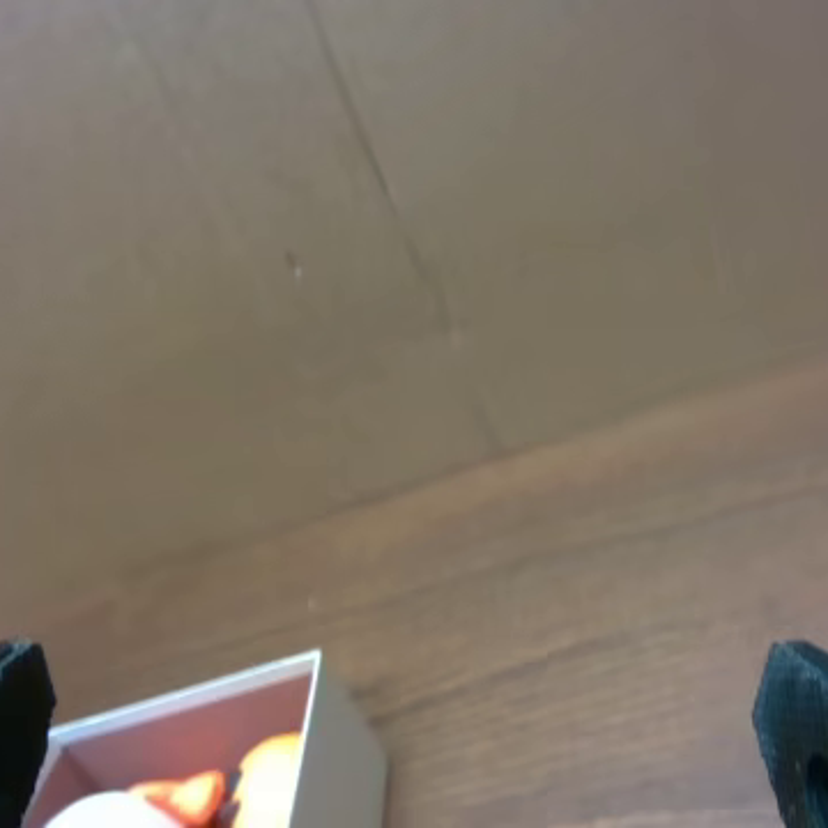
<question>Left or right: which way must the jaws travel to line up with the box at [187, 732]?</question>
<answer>left</answer>
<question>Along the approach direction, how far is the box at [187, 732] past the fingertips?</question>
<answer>10.0 inches</answer>
